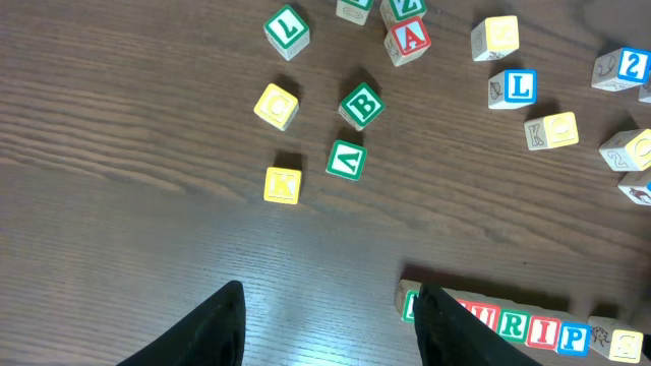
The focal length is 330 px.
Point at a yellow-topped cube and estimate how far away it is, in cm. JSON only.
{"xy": [277, 107], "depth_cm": 29.2}
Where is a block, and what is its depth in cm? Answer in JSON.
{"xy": [286, 26], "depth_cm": 29.1}
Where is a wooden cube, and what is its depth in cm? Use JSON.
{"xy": [493, 35], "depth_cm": 29.7}
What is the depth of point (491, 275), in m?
0.335
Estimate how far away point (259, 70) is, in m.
0.320
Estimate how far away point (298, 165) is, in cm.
32.4
